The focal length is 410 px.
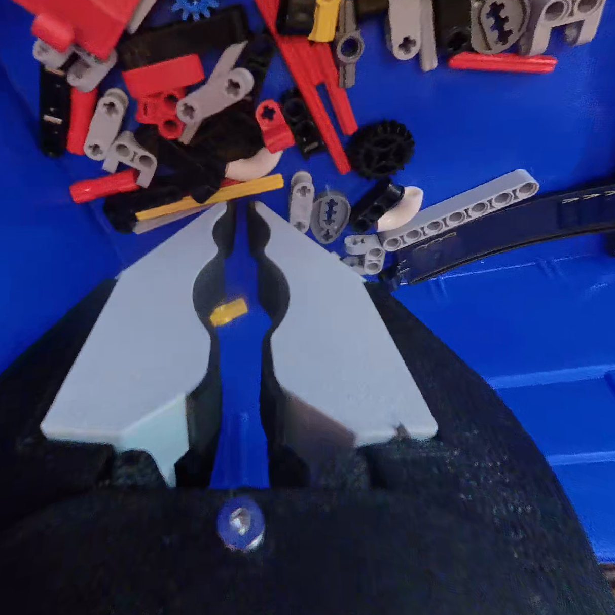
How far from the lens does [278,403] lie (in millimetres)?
75

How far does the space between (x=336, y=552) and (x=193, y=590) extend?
1.7 cm

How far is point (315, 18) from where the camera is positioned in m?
0.099

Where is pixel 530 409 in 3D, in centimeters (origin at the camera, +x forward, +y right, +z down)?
(16.5, 7.5, 3.3)

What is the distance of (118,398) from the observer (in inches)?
2.69

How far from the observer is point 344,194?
15.3cm

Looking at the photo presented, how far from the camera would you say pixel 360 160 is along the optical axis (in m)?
0.135

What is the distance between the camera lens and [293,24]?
0.096 meters

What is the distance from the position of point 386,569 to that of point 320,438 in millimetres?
23

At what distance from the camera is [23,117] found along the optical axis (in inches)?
4.24

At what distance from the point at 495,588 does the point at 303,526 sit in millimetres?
21

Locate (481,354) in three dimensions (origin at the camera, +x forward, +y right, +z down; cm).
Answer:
(17.6, 6.5, 1.5)

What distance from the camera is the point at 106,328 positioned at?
0.259ft

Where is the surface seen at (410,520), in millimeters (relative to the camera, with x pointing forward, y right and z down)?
(58, 12, 25)

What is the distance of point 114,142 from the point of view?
0.117 meters
